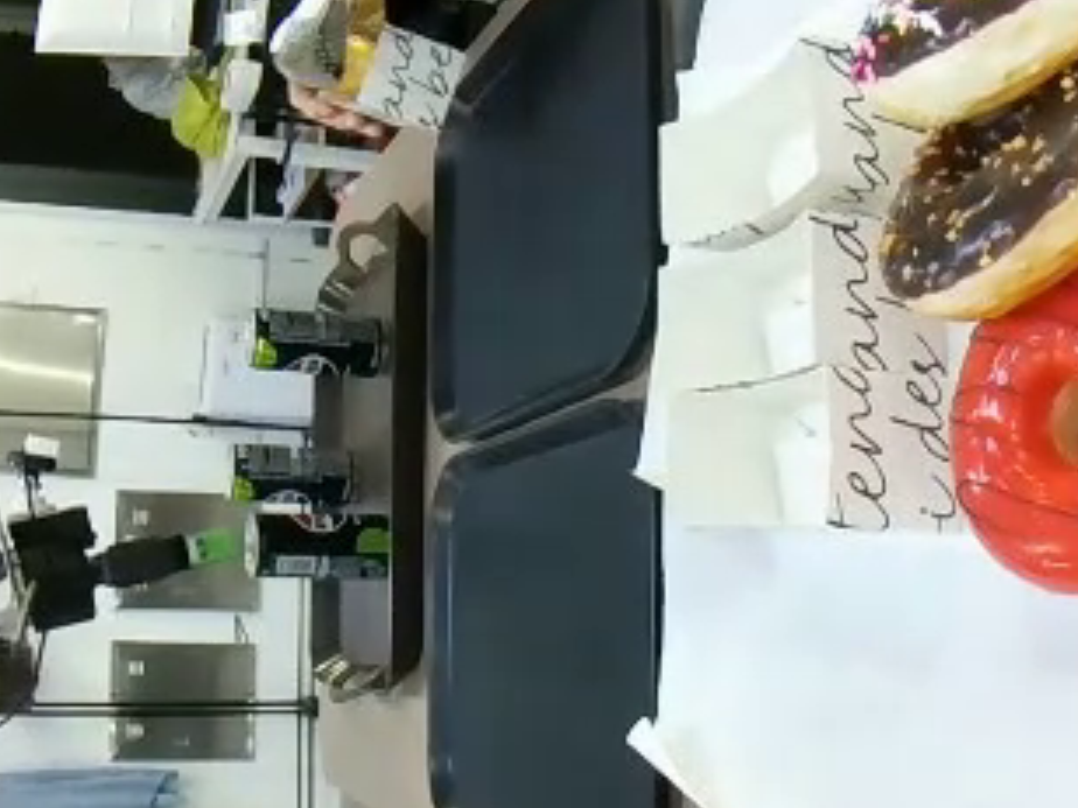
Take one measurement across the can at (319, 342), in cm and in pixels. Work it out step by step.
True size ≈ 10.8 cm
Edges: (252, 338), (381, 347)
Size in the image = √((381 − 252)² + (347 − 338)²) = 129 px
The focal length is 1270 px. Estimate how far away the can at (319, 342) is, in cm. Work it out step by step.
Distance from the camera = focal length × true size / size in the image = 1270 × 10.8 / 129 = 106.3 cm
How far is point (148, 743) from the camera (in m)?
3.244
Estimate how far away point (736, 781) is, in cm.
47.9
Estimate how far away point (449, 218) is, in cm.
90.9
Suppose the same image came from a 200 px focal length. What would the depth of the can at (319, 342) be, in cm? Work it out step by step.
Distance from the camera = focal length × true size / size in the image = 200 × 10.8 / 129 = 16.7 cm
